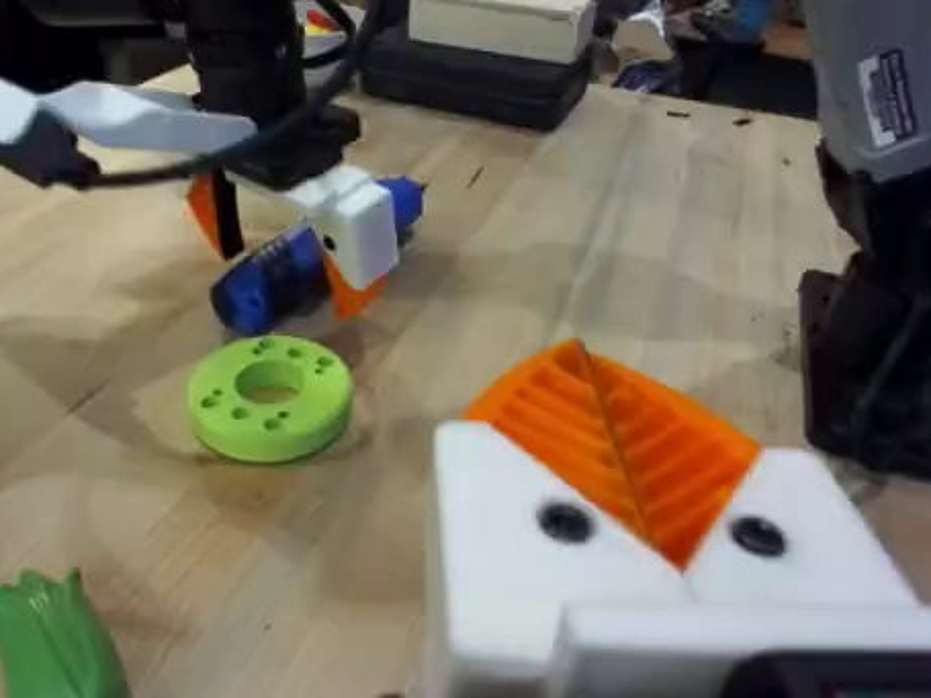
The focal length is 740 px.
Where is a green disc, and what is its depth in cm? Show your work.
Position in the image: (271, 381)
Opposite edges: (189, 399), (350, 399)
Span in pixels = 350 − 189 = 161 px
True span ≈ 8.5 cm
Distance from the camera = focal length × true span ÷ span in pixels = 740 × 8.5 ÷ 161 = 39.1 cm
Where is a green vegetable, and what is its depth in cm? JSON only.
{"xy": [58, 653], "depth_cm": 26.4}
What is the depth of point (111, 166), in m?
0.67
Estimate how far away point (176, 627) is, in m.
0.31
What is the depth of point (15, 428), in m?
0.40
